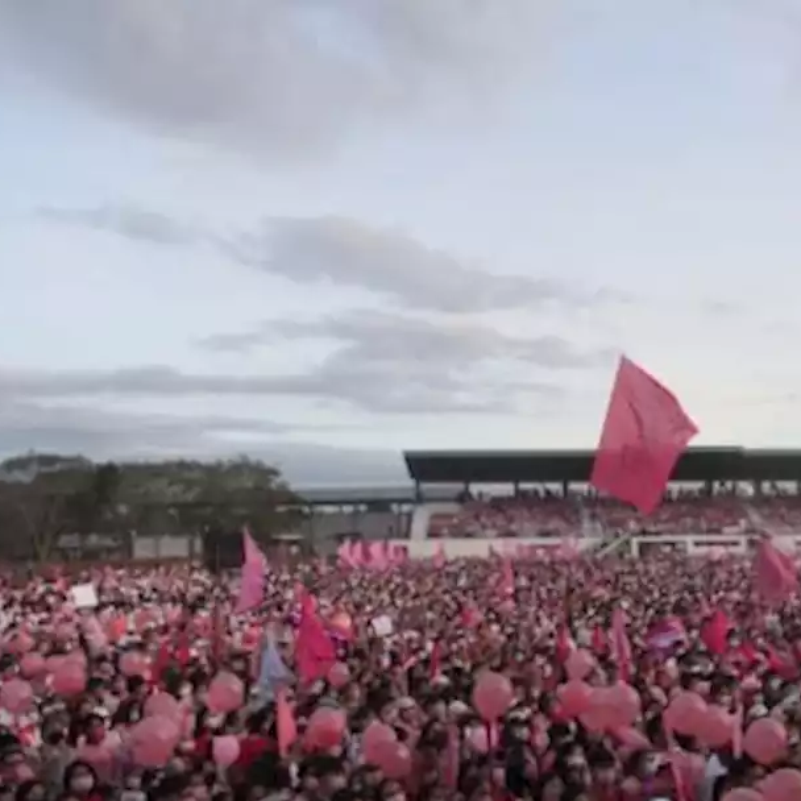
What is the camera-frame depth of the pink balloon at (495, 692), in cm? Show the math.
Edge pixels: (491, 670), (491, 721)
Actual span across the view ≈ 34.0 cm
Span in pixels = 721 - 670 = 51 px
Focal length ≈ 1310 px
Distance from the camera = focal length · actual span / span in pixels = 1310 · 34.0 / 51 = 873.3 cm
